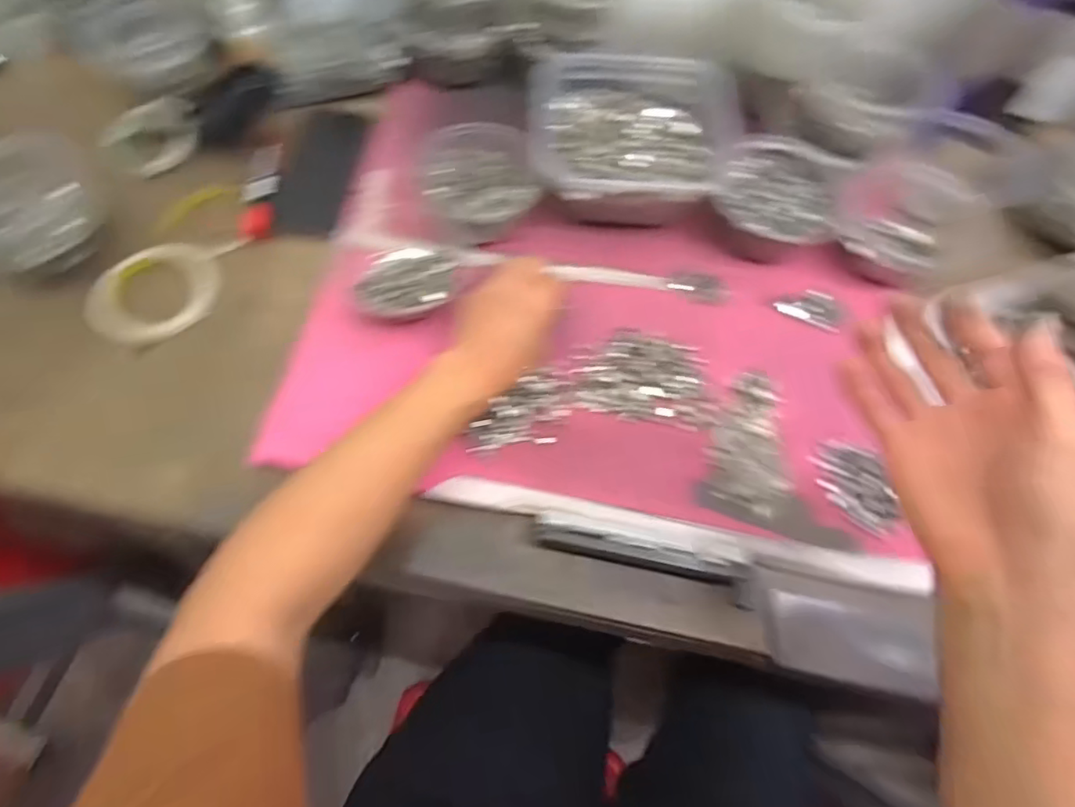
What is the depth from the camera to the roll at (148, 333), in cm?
53.4
